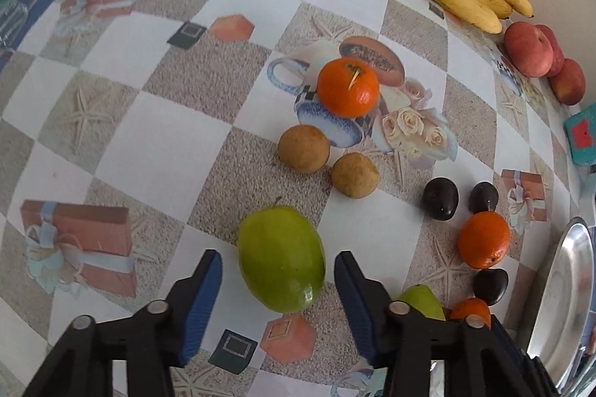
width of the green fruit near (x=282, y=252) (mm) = 37
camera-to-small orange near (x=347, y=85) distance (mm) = 131
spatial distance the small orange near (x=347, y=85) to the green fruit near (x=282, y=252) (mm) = 91
